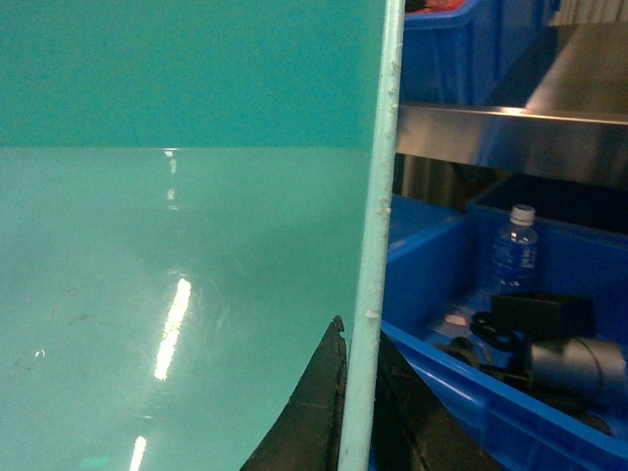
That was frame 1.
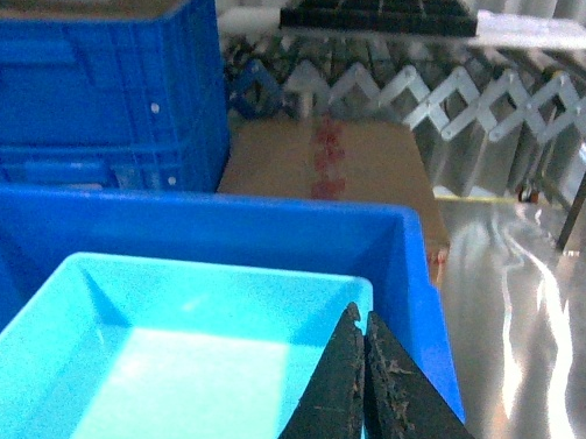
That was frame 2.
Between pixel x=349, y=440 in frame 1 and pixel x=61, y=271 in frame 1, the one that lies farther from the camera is pixel x=61, y=271 in frame 1.
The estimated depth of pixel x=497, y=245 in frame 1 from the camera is 64 cm.
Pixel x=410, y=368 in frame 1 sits 8 cm from the camera.
